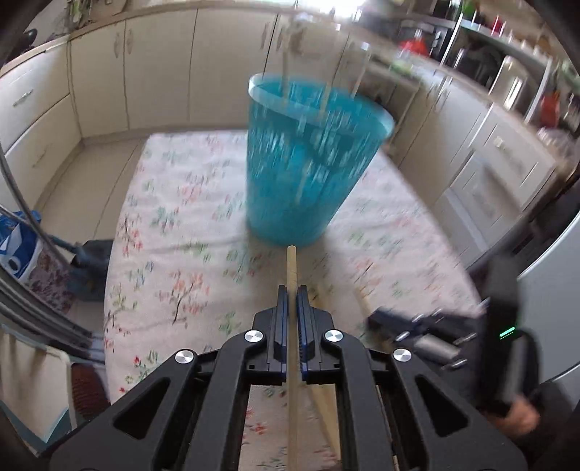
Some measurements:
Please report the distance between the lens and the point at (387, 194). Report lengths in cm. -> I'd estimate 37.9 centimeters.
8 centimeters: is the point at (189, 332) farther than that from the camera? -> yes
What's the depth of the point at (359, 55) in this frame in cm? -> 73.5 centimeters, roughly.
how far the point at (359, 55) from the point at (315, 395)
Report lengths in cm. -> The distance is about 116.3 centimeters.
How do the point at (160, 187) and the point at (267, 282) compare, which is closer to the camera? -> the point at (267, 282)
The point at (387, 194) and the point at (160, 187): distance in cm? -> It's about 37.6 centimeters.
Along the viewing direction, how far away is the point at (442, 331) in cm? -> Close to 16.5 centimeters.
